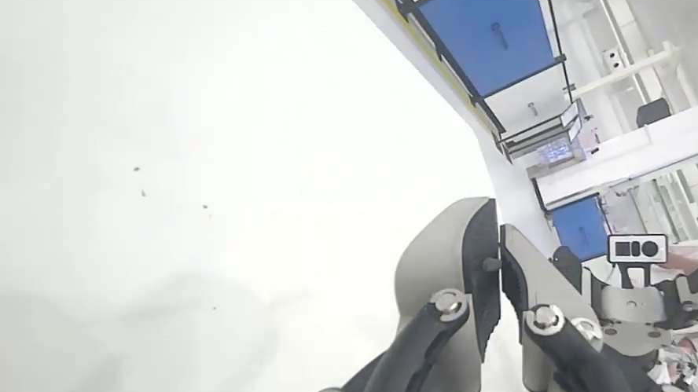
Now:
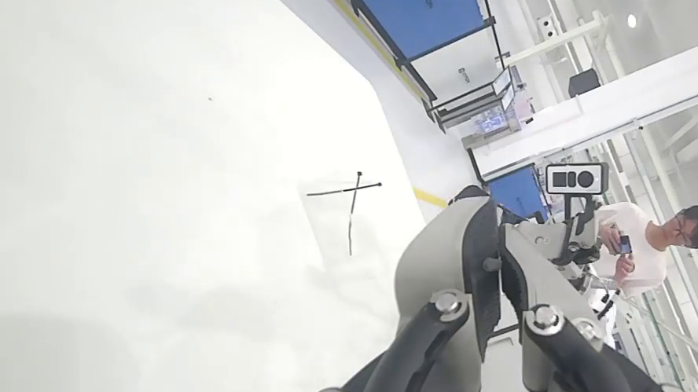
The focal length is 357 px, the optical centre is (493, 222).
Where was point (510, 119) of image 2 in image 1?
[575, 149]
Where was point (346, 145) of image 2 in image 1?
[462, 189]
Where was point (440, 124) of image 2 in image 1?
[507, 155]
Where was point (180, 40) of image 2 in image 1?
[363, 111]
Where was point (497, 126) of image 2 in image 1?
[562, 157]
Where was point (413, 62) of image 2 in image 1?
[487, 99]
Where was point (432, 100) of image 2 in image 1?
[501, 132]
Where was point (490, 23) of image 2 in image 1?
[561, 60]
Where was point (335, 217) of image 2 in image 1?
hidden
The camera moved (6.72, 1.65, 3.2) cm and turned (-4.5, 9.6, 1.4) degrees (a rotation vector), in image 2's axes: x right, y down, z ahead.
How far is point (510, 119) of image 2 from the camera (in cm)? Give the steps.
Match in image 1: (575, 149)
Lens distortion: small
With the camera's turn undone = (575, 149) rotated by (4.5, -9.6, -1.4) degrees = (513, 120)
Parallax in x = 513 − 510 = 3 px, too small to triangulate
Estimated depth ≈ 400.1 cm
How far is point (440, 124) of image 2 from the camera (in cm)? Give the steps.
Match in image 1: (507, 155)
Lens distortion: small
With the camera's turn undone = (507, 155) rotated by (4.5, -9.6, -1.4) degrees = (445, 125)
Parallax in x = 445 − 440 = 5 px, too small to triangulate
Estimated depth ≈ 363.8 cm
